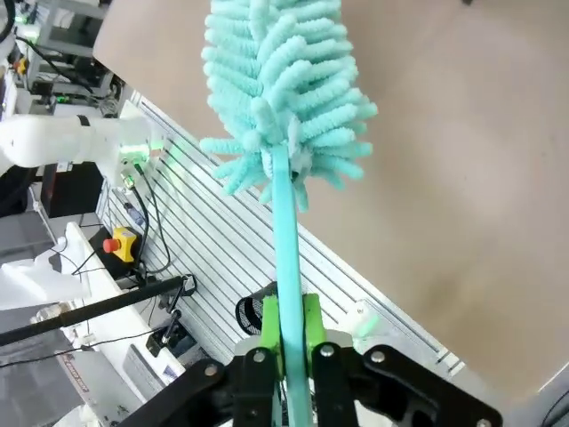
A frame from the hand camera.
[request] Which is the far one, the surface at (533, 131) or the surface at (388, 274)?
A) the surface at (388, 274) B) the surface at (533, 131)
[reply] A
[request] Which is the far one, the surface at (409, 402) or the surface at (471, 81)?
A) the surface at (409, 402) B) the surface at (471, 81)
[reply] B
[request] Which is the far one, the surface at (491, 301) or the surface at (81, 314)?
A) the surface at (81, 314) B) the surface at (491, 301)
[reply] A
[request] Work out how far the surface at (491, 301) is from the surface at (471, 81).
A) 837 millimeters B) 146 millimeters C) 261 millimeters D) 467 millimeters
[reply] C
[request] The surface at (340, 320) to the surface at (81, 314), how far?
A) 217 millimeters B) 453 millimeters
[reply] B
